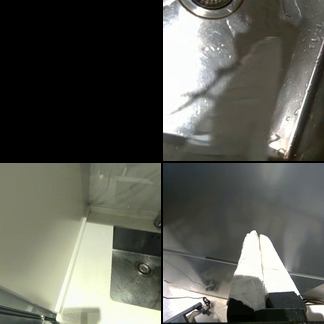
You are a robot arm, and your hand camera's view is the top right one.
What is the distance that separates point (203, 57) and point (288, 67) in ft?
0.504

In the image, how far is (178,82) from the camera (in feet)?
1.688

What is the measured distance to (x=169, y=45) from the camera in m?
0.511

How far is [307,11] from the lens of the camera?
53.4 centimetres

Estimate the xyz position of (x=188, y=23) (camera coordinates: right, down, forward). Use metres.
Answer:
(-0.090, -0.099, 0.513)

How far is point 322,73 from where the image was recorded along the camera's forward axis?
533 millimetres

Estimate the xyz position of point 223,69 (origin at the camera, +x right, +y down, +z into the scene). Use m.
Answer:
(-0.033, -0.020, 0.523)

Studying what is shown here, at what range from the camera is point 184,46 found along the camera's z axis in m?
0.514

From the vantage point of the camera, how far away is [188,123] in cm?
51.7

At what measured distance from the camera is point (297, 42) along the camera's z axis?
0.535 m

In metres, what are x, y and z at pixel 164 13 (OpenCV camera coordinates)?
(-0.128, -0.113, 0.508)

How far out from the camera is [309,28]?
536 mm

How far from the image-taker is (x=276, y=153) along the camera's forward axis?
1.757 feet
